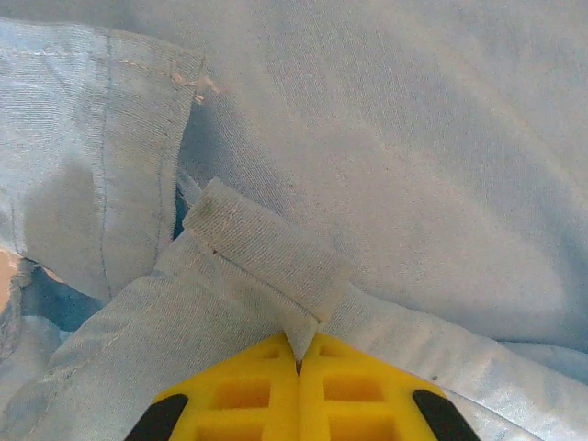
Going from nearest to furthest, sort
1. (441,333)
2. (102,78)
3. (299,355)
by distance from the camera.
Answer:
(299,355) < (102,78) < (441,333)

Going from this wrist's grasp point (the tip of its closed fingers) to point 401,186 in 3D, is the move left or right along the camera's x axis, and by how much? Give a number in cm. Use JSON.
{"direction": "right", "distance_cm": 4.1}

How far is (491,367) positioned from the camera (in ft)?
0.45

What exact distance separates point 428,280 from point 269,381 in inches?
3.76

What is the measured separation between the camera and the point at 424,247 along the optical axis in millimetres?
145

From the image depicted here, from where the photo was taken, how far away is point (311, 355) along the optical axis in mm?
79

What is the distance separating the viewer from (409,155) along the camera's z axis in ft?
0.47

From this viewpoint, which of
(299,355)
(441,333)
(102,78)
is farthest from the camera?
(441,333)

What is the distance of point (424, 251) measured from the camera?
0.475 ft

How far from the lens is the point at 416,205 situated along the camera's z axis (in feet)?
0.47

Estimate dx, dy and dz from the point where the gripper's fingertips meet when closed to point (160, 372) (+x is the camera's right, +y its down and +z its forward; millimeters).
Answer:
(-37, 6, 2)

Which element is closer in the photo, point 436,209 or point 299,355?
point 299,355

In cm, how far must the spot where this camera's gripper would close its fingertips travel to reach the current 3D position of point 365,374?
2.6

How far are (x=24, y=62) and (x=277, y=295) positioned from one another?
108 millimetres

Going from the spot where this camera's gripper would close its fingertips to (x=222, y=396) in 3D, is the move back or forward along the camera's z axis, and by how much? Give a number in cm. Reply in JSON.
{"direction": "back", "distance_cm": 2.6}

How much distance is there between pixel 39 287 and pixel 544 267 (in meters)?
0.20

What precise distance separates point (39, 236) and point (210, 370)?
0.09 metres

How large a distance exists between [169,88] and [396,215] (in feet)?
0.30

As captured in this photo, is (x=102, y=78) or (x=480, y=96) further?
(x=480, y=96)

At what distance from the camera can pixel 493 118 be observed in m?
0.15

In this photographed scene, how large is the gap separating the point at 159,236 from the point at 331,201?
0.206 feet

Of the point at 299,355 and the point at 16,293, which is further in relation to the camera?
the point at 16,293

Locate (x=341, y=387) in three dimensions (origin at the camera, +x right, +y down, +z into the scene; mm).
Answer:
(9, 33, 72)

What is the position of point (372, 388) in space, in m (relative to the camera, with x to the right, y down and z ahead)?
(0.015, 0.033, 0.070)

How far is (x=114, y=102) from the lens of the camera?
0.364ft

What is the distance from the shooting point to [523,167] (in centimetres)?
14.9

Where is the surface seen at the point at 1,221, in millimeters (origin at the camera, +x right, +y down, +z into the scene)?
(-97, 1, 118)
